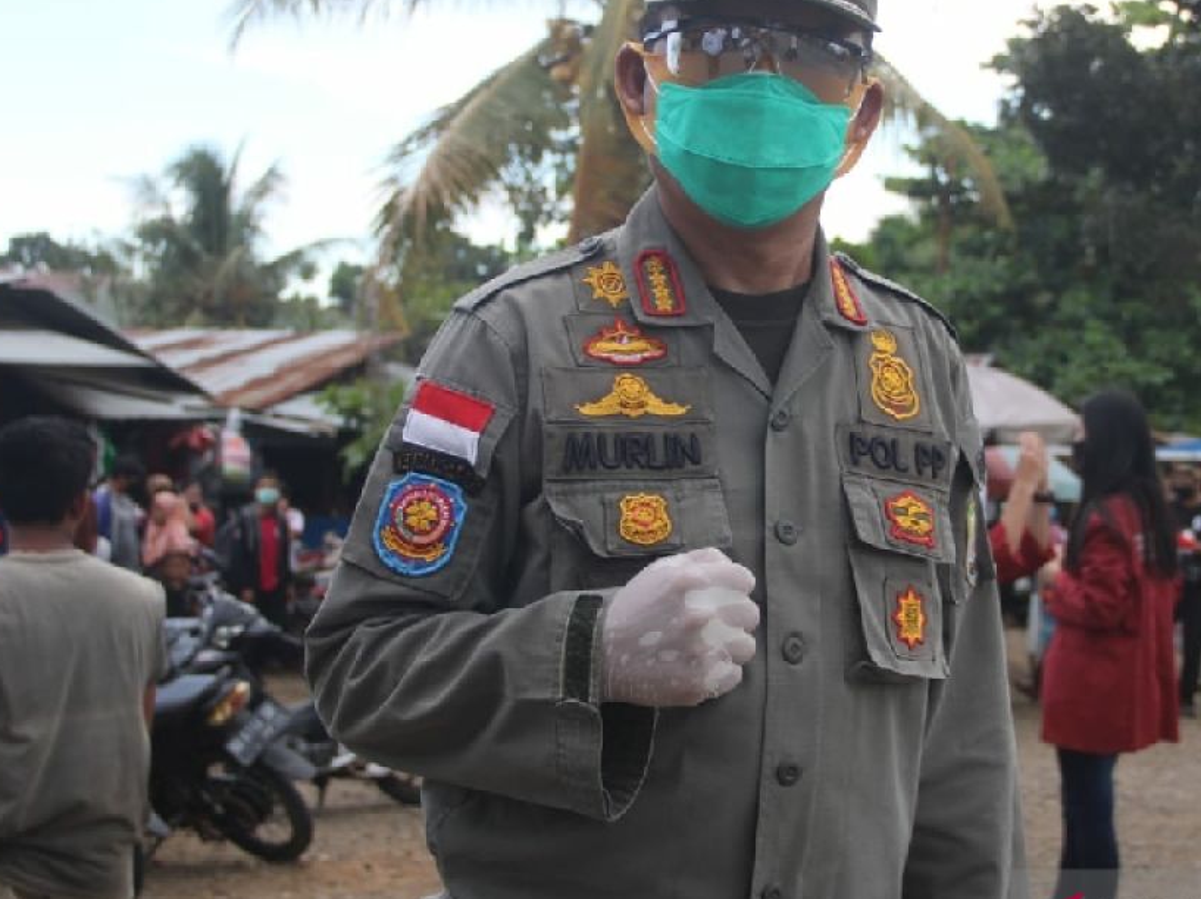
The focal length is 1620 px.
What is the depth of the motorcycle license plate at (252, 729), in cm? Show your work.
Edges: (281, 709), (234, 759)
Actual span ≈ 28.8 cm
Span in pixels = √((281 − 234)² + (759 − 709)²) = 69 px
Depth = focal length × actual span ÷ span in pixels = 1620 × 28.8 ÷ 69 = 676.2 cm
